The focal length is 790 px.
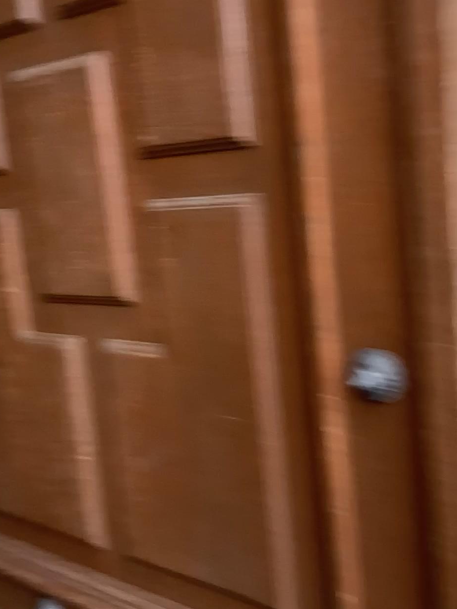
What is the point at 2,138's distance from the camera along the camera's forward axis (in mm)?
1344

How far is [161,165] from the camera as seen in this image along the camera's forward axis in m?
1.12

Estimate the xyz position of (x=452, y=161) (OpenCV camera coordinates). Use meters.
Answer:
(0.22, -0.14, 0.77)

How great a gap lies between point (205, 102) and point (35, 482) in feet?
2.66

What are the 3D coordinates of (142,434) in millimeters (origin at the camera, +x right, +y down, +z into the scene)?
(-134, 203, 1243)

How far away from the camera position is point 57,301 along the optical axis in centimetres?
134

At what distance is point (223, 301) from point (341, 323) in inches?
7.7

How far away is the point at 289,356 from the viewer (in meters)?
1.03

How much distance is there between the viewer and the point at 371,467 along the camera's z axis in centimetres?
96

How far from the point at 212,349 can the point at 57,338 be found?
14.2 inches

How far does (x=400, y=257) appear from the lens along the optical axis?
2.90ft

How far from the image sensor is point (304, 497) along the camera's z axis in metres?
1.06

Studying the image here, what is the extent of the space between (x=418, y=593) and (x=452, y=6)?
2.19ft

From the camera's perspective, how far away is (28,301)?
1.39m

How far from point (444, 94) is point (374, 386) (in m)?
0.34

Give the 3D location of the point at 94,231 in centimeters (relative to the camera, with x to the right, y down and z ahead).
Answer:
(-21, -11, 123)

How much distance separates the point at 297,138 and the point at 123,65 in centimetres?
32

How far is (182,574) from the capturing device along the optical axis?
4.09 ft
